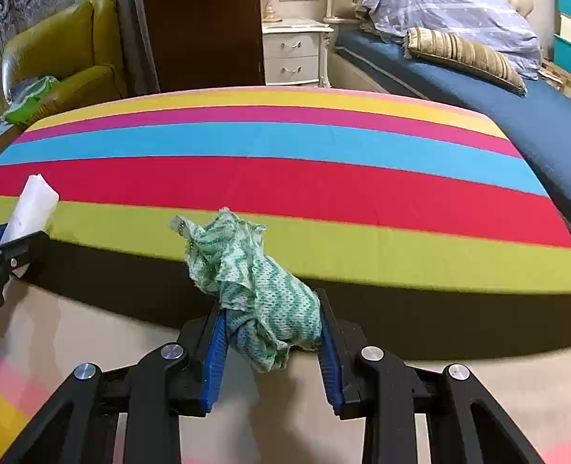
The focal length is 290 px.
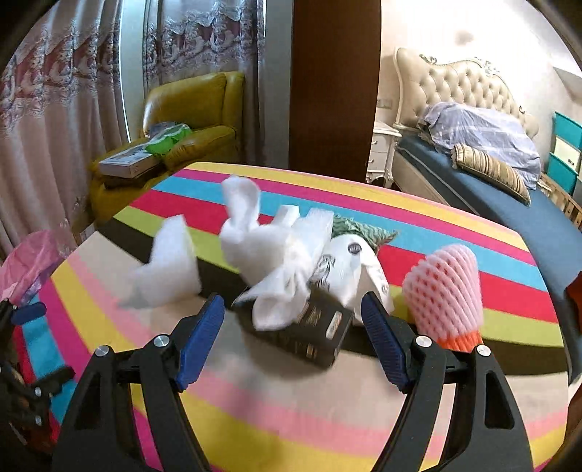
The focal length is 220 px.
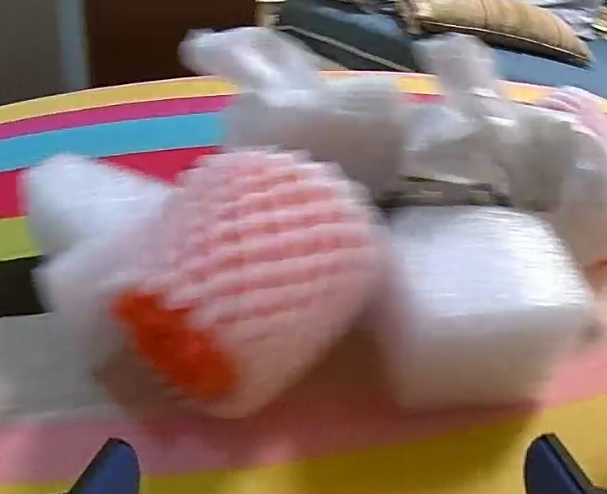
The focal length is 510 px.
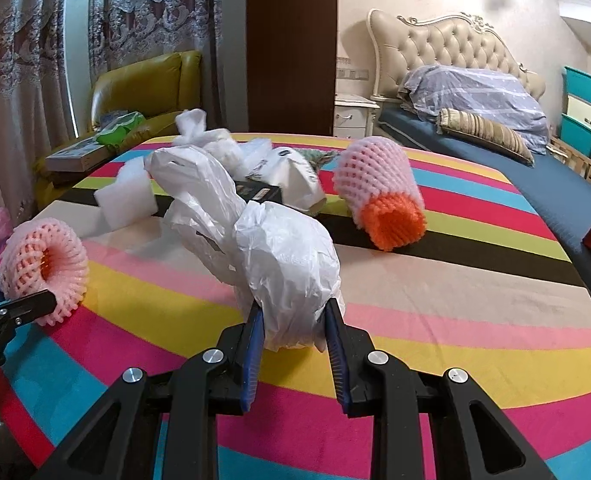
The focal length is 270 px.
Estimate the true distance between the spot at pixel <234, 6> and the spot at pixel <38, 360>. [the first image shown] 707 mm
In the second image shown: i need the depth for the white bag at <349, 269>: 174 mm
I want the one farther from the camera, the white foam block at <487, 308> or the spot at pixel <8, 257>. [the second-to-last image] The spot at pixel <8, 257>
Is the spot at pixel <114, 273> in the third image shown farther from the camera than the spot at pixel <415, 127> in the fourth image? No
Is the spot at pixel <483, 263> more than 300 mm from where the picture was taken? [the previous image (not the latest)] No
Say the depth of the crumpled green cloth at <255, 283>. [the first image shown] 101 mm
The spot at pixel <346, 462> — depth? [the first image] 93 mm
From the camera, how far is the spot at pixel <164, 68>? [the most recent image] 1211 mm
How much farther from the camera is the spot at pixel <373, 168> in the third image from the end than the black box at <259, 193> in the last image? 1320 mm
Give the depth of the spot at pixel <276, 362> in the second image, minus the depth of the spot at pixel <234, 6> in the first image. -348 mm
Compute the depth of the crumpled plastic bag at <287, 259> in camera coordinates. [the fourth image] 112 mm
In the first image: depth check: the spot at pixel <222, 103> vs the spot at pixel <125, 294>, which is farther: The spot at pixel <222, 103>
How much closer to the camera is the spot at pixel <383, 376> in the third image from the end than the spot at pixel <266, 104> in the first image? 159 mm
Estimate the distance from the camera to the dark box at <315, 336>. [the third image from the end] 137 mm
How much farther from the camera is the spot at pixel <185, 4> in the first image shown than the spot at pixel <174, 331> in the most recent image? 323 mm
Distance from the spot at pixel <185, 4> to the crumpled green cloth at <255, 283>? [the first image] 682 mm
